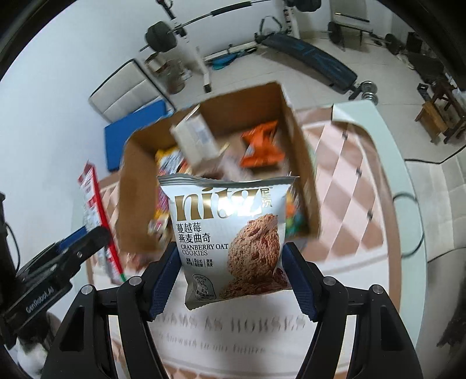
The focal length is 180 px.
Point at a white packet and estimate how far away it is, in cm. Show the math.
Pixel: (229, 226)
Edge pixels: (176, 242), (285, 219)
Apparent size = √((285 − 176)² + (242 − 219)²) = 111 px
Real size ≈ 7.0 cm
Distance = focal length × real size / apparent size = 180 × 7.0 / 111 = 11.4 cm
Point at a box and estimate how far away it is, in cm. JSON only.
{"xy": [229, 113], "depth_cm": 32.4}
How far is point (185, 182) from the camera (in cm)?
10.8
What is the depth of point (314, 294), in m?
0.069
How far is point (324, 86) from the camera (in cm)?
112.2
